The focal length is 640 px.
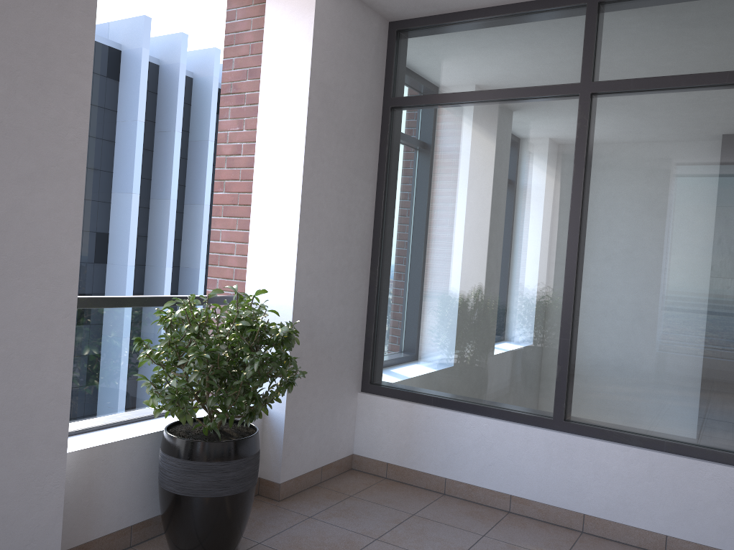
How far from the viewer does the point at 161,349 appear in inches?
114

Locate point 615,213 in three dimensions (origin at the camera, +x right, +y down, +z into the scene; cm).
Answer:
(132, -33, 339)

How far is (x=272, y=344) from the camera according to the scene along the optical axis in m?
2.76

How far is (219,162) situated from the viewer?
12.4 ft

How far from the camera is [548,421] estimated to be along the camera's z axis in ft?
11.6

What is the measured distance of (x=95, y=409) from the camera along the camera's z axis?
9.37 ft

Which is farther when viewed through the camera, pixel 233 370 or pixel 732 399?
pixel 732 399

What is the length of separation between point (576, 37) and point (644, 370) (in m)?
1.84

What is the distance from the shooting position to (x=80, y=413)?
2789 mm

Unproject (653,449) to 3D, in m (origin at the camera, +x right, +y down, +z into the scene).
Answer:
(1.46, 0.89, 3.25)

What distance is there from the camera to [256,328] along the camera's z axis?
2.71m

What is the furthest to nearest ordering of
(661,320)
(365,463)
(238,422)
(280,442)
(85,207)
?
1. (85,207)
2. (365,463)
3. (280,442)
4. (661,320)
5. (238,422)

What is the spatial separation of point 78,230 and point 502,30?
265 centimetres

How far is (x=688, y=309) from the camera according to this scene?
320 cm

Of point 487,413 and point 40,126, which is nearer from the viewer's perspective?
point 40,126

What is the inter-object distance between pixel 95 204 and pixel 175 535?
6227 centimetres

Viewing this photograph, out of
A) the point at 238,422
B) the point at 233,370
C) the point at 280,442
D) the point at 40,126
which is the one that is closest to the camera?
the point at 40,126

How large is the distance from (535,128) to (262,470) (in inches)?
97.1

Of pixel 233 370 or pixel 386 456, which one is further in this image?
pixel 386 456

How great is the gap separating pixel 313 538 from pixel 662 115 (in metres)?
2.76

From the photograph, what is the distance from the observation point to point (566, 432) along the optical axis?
3472mm

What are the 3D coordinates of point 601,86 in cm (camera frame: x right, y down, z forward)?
(126, -101, 342)

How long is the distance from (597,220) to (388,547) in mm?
1998
